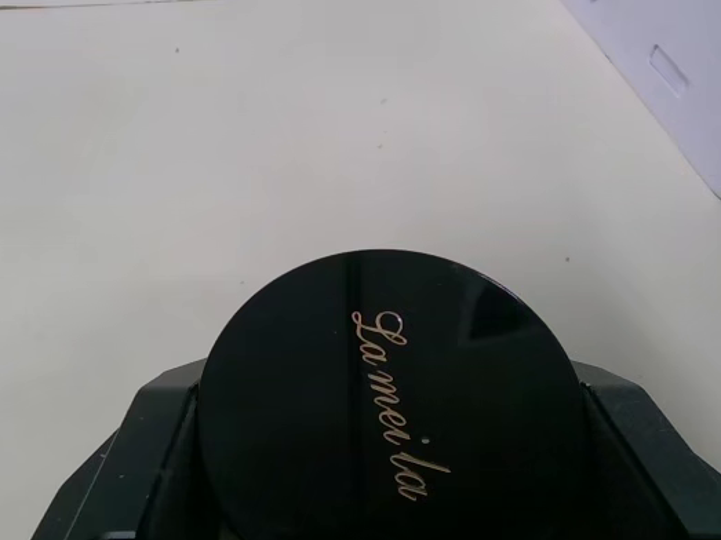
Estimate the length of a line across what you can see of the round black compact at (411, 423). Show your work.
Physical size ≈ 5.0 cm
Opposite edges: (214, 490), (572, 370)
Size in pixels = sqrt((572 - 214)^2 + (490 - 370)^2) = 378 px
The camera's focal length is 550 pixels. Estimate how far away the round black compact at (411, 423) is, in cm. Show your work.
Distance = focal length * physical size / size in pixels = 550 * 5.0 / 378 = 7.3 cm
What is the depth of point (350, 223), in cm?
13.2
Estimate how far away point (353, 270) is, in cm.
8.3
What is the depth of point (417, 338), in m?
0.077
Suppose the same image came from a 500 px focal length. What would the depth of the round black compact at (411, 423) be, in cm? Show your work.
Distance = focal length * physical size / size in pixels = 500 * 5.0 / 378 = 6.6 cm
